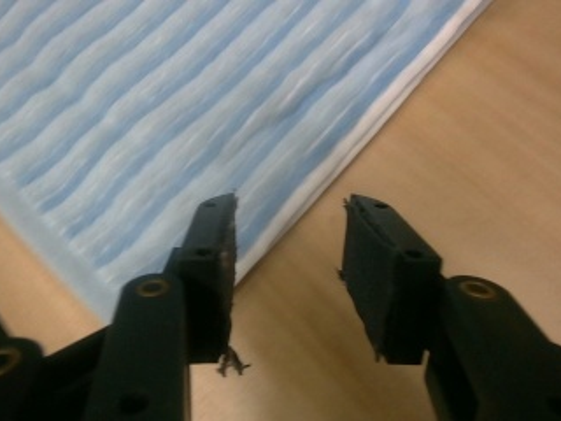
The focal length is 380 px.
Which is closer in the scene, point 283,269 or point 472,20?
point 283,269

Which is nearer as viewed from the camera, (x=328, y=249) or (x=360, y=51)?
(x=328, y=249)

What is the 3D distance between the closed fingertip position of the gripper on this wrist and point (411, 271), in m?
0.046

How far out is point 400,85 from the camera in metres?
0.180

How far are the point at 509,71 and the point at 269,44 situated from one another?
0.112 metres

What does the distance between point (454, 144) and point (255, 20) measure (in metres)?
0.115

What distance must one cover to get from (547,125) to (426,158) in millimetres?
55

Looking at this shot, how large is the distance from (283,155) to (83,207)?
0.092 meters

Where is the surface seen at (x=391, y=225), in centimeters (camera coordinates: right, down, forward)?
(2.4, 0.3, 8.6)

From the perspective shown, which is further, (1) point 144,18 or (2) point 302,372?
(1) point 144,18

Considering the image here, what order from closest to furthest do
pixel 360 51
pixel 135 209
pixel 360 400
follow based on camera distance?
pixel 360 400, pixel 135 209, pixel 360 51

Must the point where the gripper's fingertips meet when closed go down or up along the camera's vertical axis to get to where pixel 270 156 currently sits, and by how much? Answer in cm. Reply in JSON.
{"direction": "up", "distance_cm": 3.0}

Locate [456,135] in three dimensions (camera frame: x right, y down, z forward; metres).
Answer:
(0.077, -0.033, 0.172)

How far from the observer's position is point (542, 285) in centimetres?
15.2

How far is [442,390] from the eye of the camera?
0.221 ft

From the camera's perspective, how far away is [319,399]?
0.139 m

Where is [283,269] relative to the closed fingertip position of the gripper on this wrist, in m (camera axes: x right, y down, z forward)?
(0.000, 0.017, 0.042)

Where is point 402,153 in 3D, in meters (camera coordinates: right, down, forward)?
(0.053, -0.025, 0.170)

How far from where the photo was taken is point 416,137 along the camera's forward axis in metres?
0.172

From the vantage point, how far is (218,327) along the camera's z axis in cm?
7.5

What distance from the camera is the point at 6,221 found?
0.162 metres

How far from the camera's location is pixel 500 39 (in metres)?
0.187

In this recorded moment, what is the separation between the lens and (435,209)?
162 mm

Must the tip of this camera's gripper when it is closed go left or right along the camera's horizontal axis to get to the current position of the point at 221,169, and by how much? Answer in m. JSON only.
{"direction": "left", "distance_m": 0.027}

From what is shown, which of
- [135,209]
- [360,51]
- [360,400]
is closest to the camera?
[360,400]

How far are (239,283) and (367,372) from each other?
58mm

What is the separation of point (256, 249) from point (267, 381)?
0.050m
